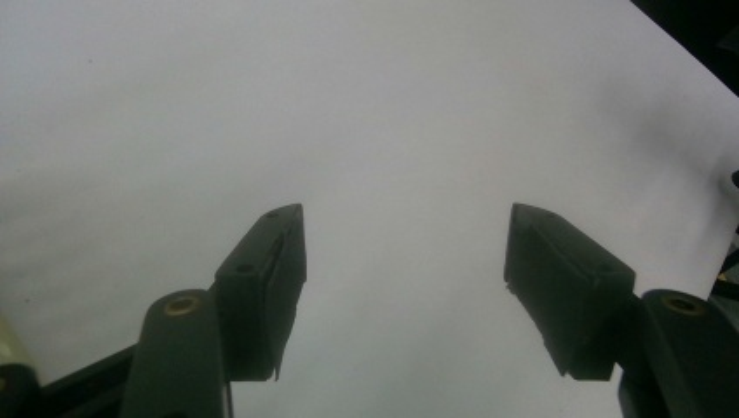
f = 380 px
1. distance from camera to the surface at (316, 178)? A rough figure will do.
Around 9 inches
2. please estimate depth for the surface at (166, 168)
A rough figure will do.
Around 8 inches
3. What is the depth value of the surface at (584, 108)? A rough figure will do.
Around 14 inches
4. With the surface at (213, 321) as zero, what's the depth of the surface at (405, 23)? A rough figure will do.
Around 10 inches
